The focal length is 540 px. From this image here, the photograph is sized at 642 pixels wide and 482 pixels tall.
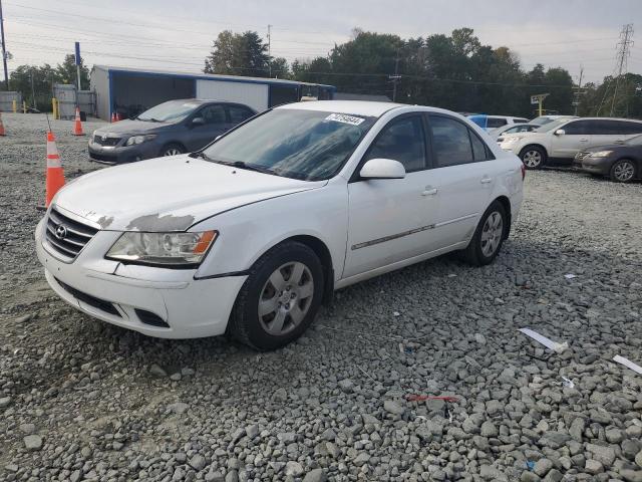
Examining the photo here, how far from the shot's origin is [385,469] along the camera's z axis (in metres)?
2.57

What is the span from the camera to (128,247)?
3.03 meters

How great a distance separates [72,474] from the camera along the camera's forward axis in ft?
7.90

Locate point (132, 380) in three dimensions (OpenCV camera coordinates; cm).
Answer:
(-110, 81, 314)

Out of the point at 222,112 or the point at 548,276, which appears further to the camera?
the point at 222,112

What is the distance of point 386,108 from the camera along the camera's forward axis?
4531 millimetres

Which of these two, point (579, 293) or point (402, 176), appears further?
point (579, 293)

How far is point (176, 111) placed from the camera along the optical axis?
10.9 m

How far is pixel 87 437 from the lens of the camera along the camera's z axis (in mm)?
2650

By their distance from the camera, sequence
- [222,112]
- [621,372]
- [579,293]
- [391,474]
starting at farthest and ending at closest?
[222,112], [579,293], [621,372], [391,474]

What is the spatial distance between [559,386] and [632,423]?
45cm

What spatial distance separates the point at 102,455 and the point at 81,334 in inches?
48.2

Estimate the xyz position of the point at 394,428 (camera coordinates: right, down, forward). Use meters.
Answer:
(0.39, 1.00, 2.87)

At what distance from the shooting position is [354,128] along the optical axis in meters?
4.25

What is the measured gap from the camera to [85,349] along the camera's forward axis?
3.40m

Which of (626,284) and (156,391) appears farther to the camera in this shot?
(626,284)

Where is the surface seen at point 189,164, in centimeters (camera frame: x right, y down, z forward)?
(-105, -61, 429)

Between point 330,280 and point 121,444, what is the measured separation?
172cm

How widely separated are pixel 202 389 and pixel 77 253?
1.08 metres

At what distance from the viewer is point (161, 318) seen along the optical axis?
3.02m

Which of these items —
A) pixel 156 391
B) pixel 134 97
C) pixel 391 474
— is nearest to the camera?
pixel 391 474

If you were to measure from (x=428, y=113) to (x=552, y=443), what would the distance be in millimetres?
3031

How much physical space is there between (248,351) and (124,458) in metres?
1.10
